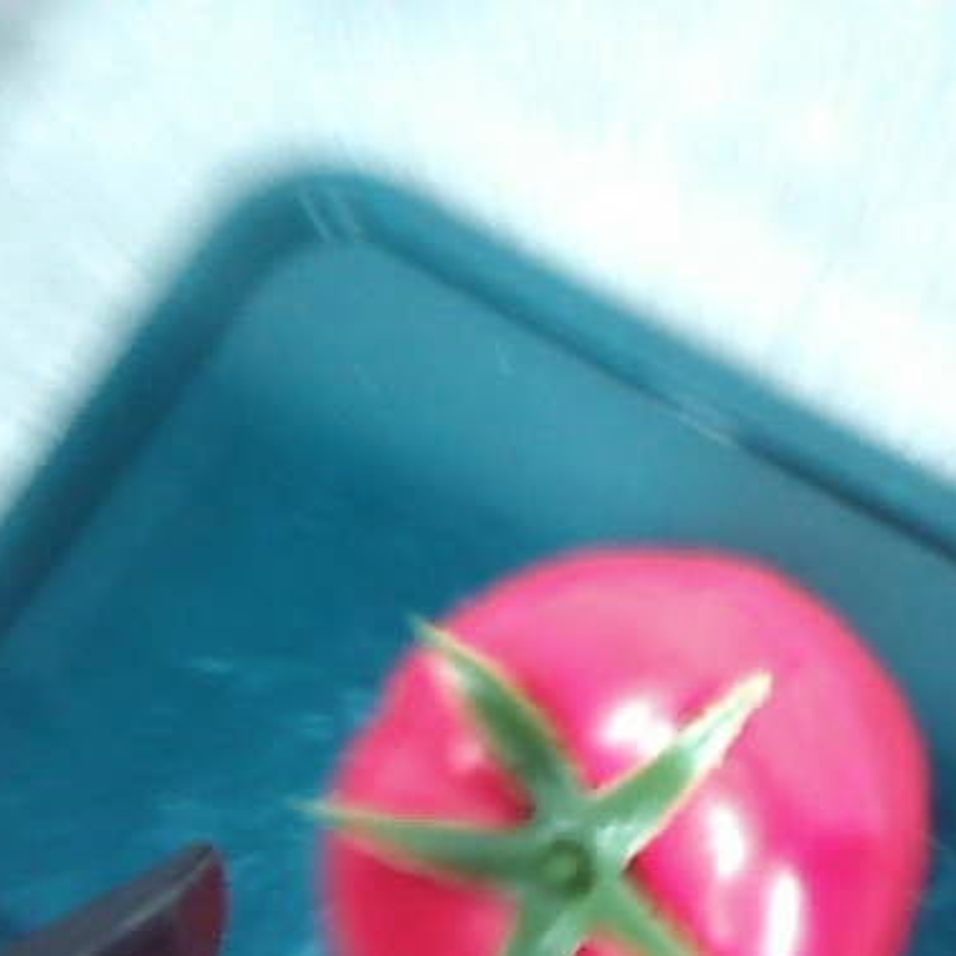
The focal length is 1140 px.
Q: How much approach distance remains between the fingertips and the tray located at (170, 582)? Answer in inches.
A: 3.3 in.
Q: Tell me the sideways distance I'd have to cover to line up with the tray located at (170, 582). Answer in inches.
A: 3.1 in to the left.
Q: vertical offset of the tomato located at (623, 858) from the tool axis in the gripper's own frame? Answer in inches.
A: 0.1 in up.
